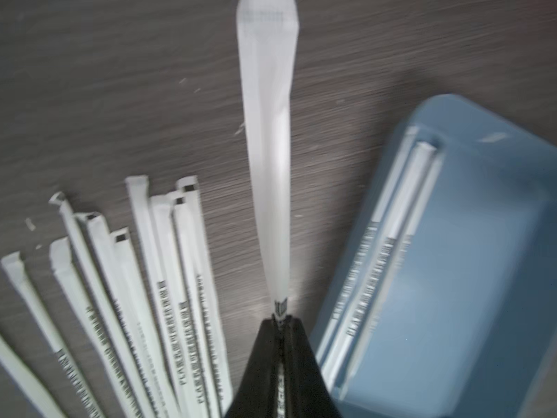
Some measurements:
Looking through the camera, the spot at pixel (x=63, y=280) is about 18.7 centimetres away.
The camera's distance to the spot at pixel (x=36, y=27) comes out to 16.7 centimetres.
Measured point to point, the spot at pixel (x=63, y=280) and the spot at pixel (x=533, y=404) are 46.1 centimetres apart.
